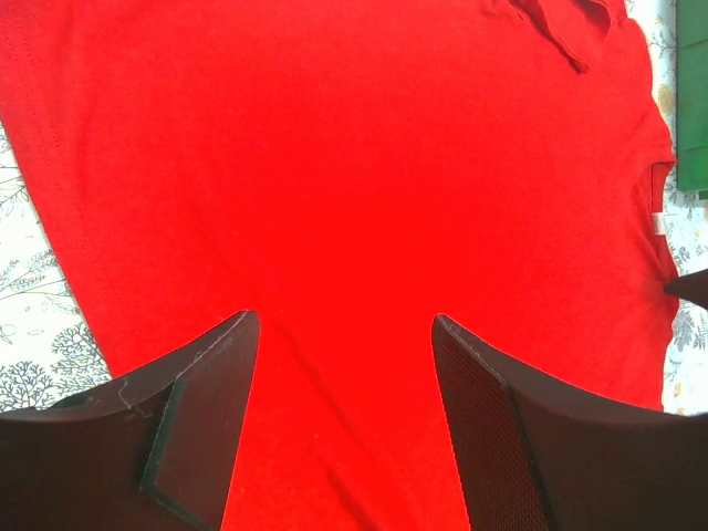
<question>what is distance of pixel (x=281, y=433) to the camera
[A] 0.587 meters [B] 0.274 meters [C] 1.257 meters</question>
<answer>B</answer>
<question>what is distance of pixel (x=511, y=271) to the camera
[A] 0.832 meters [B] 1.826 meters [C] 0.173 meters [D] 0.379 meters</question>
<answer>D</answer>
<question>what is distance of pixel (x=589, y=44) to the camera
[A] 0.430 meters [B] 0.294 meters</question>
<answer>A</answer>
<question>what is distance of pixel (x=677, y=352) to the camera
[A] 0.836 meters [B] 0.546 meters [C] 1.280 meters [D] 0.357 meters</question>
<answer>B</answer>
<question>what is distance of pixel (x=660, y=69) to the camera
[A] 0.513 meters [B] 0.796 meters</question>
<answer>A</answer>
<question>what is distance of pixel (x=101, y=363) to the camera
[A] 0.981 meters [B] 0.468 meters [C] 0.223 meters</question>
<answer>C</answer>
